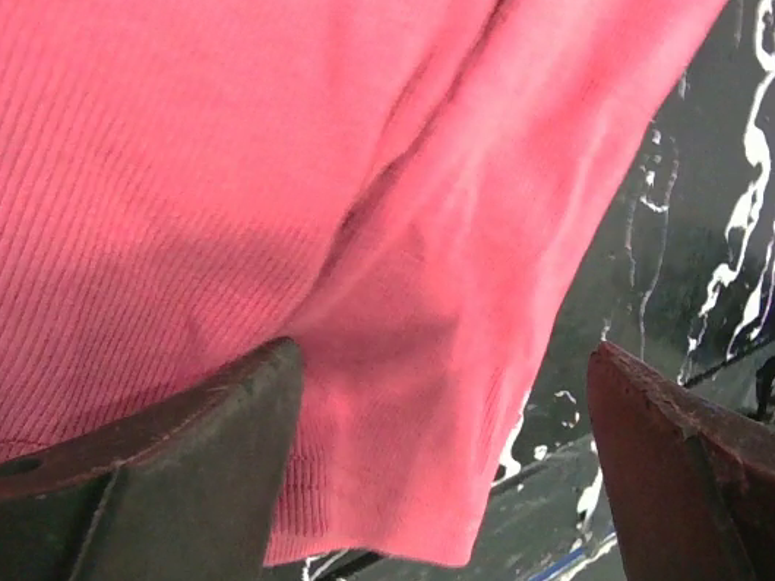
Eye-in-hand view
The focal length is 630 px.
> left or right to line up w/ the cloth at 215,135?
Left
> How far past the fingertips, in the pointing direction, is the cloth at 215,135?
Around 0.010 meters
